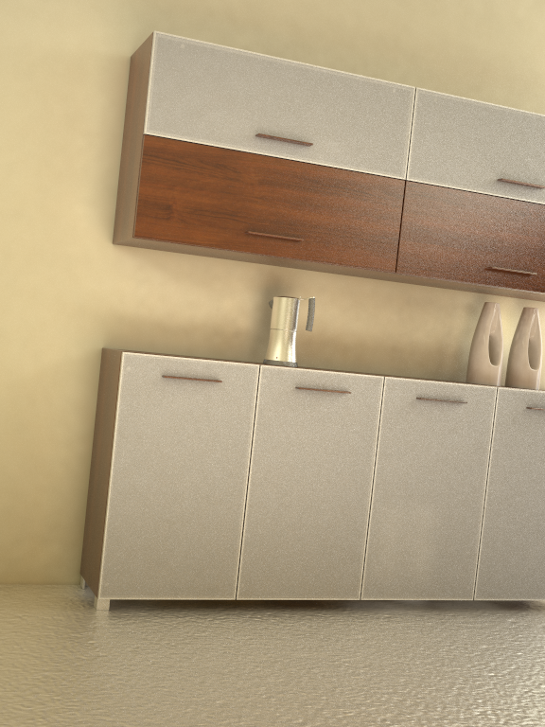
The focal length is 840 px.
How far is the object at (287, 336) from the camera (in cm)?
361.1
